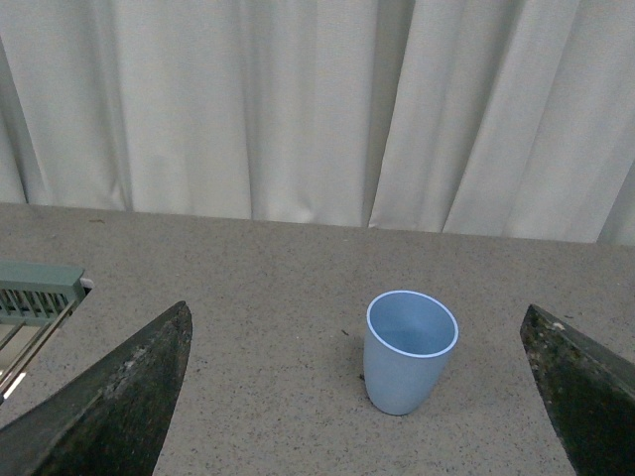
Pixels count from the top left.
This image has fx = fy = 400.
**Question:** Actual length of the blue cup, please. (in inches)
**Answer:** 4.5

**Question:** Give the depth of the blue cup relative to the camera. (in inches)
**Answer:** 15.8

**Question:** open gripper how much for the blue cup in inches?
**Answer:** 2.8

